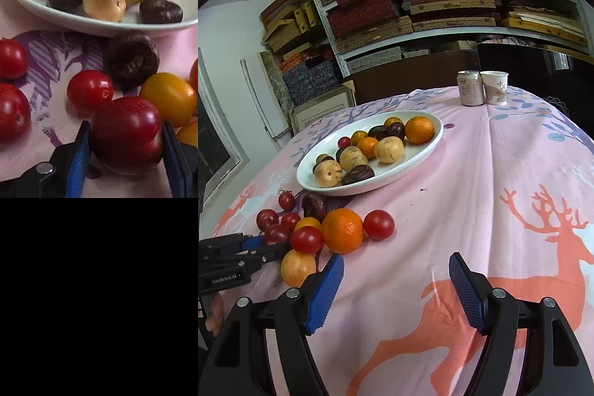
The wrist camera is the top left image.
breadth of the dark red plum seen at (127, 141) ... 4 cm
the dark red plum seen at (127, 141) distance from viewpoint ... 10 cm
